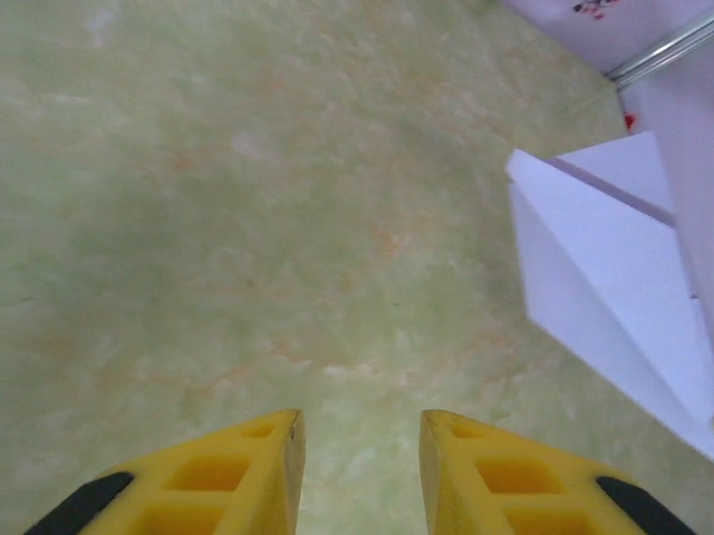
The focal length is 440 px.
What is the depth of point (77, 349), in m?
0.193
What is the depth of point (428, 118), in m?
0.393
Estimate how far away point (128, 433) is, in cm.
19.6
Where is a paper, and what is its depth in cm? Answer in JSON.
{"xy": [606, 283], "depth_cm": 24.3}
